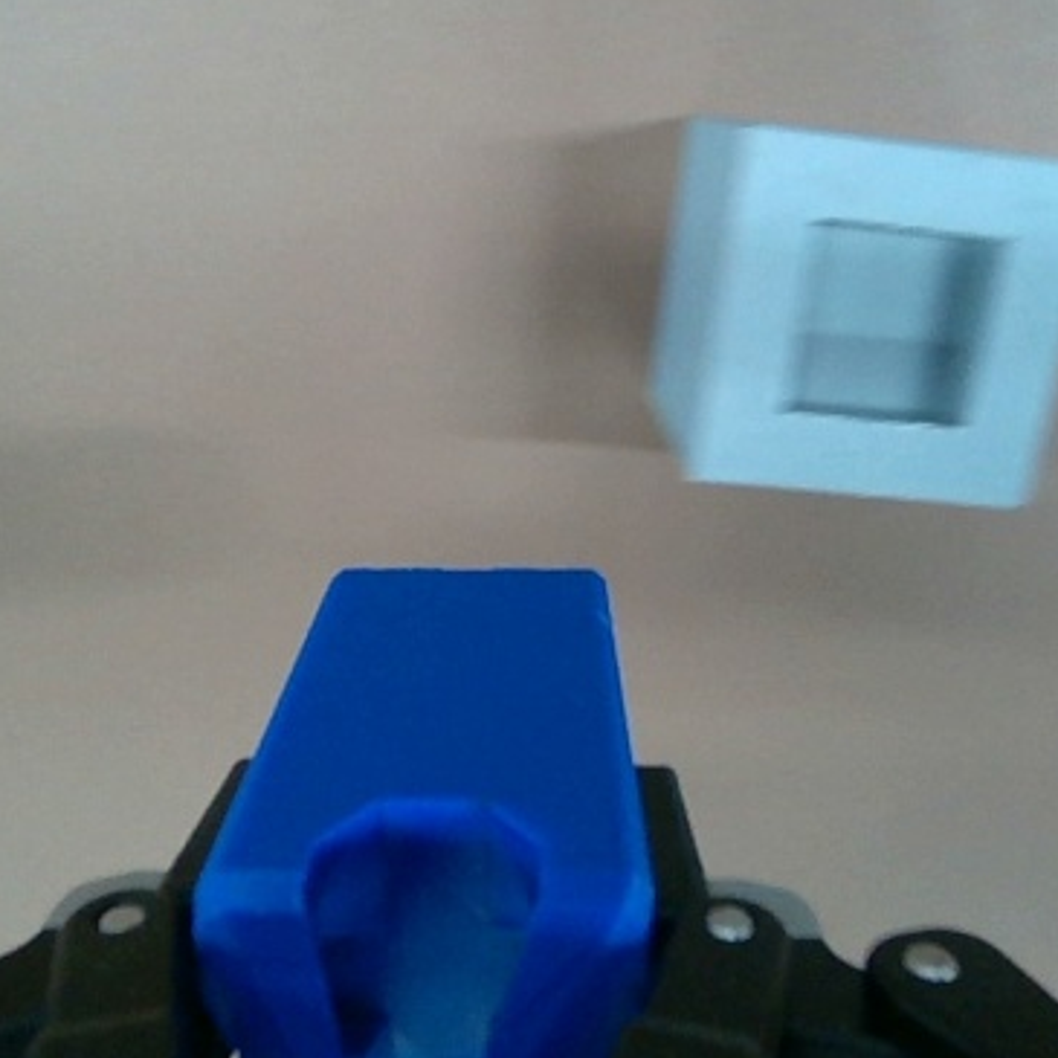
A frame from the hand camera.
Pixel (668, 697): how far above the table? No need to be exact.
It's 0.00 m up.

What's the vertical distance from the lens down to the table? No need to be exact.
It's 0.35 m up.

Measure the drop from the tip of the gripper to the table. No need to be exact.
The tips are 0.22 m up.

